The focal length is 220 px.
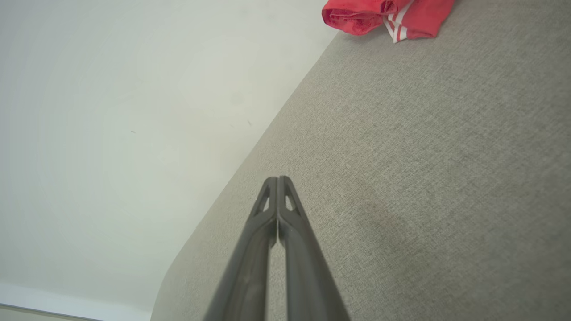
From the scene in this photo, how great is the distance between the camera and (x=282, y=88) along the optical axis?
0.560m

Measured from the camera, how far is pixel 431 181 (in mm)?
142

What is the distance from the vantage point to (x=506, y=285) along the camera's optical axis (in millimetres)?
96

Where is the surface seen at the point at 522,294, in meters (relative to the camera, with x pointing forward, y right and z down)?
(0.091, 0.105, 0.052)

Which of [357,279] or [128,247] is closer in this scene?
[357,279]

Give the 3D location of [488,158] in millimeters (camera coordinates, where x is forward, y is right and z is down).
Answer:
(123, 117, -11)

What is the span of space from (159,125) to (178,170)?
0.133 meters

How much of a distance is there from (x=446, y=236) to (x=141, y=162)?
0.684 metres

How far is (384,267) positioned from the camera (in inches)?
5.55

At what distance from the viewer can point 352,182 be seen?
0.196 m

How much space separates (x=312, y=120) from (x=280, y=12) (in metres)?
0.331

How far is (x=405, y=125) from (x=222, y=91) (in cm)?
47.9

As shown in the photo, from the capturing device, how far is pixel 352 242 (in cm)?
16.8

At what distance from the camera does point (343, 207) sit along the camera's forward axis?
0.190 metres

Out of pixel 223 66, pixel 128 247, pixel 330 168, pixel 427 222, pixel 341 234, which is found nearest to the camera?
pixel 427 222

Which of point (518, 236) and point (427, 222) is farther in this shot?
point (427, 222)

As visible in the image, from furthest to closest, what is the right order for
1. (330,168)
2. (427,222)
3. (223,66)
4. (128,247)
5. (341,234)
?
(128,247), (223,66), (330,168), (341,234), (427,222)

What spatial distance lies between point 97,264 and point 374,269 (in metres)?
0.952

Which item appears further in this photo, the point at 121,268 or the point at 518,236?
the point at 121,268

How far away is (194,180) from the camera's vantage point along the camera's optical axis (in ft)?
2.114

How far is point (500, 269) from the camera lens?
10.0cm

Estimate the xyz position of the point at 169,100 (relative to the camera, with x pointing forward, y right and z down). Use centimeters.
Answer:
(53.6, -28.8, -19.1)

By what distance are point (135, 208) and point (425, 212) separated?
75.6 centimetres
